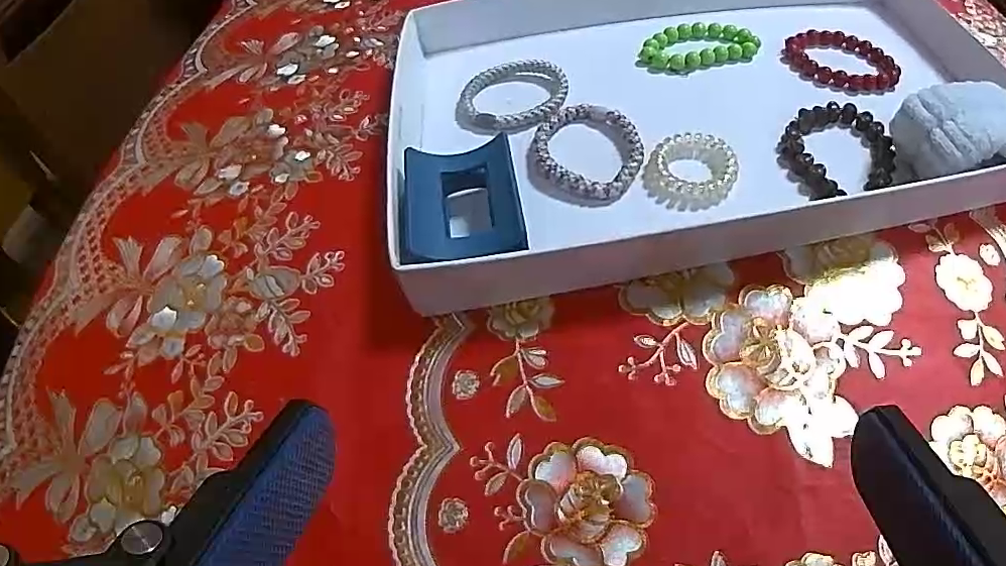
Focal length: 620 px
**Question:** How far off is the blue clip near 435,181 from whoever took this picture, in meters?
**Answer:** Around 0.264 meters.

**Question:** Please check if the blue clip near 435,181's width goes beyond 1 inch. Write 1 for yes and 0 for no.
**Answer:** 1

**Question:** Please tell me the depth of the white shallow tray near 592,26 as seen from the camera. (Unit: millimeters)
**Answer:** 387 millimeters, roughly.

